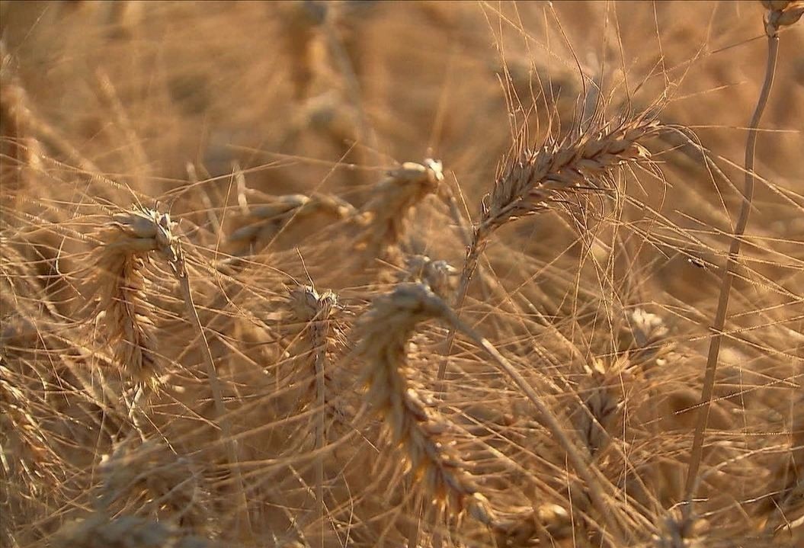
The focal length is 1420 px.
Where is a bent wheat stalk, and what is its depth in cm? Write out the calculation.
Location: (169, 248)
Opposite edges: (132, 209), (248, 530)
Size in pixels = √((248 − 132)² + (530 − 209)²) = 341 px
Actual size ≈ 13.1 cm
Depth = focal length × actual size ÷ size in pixels = 1420 × 13.1 ÷ 341 = 54.6 cm
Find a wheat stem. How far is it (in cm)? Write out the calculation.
Location: (729, 273)
Opposite edges: (687, 511), (774, 32)
Size in pixels = √((774 − 687)² + (511 − 32)²) = 487 px
Actual size ≈ 19.1 cm
Depth = focal length × actual size ÷ size in pixels = 1420 × 19.1 ÷ 487 = 55.7 cm
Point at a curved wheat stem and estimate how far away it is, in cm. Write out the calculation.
Location: (554, 181)
Opposite edges: (438, 370), (645, 114)
Size in pixels = √((645 − 438)² + (370 − 114)²) = 329 px
Actual size ≈ 12.6 cm
Depth = focal length × actual size ÷ size in pixels = 1420 × 12.6 ÷ 329 = 54.4 cm
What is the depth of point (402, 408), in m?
0.49
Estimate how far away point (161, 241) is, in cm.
54.1
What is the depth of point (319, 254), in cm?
70.9
